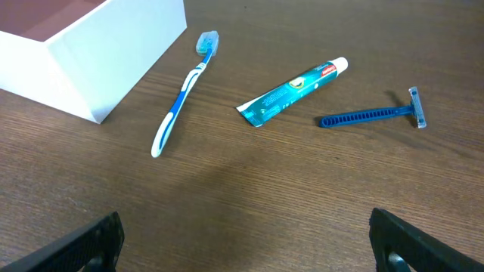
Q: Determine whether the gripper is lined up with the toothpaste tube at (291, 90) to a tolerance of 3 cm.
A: Nope.
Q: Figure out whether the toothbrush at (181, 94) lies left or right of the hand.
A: Relative to the end effector, the toothbrush at (181, 94) falls on the left.
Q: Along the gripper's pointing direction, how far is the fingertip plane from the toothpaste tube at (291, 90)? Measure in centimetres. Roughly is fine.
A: The forward distance from the fingertips along the gripper's axis to the toothpaste tube at (291, 90) is 19 cm.
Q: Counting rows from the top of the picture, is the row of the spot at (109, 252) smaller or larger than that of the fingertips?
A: The row number is larger for the spot at (109, 252).
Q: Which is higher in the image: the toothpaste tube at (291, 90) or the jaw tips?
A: In the image, the toothpaste tube at (291, 90) appears higher than the jaw tips.
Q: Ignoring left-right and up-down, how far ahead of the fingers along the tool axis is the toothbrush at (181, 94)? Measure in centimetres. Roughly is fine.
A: The remaining forward travel before the fingers are even with the toothbrush at (181, 94) is 18 cm.
